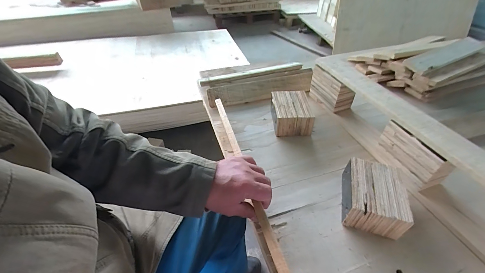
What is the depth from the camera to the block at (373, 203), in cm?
42.5
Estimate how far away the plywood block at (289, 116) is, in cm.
62.3
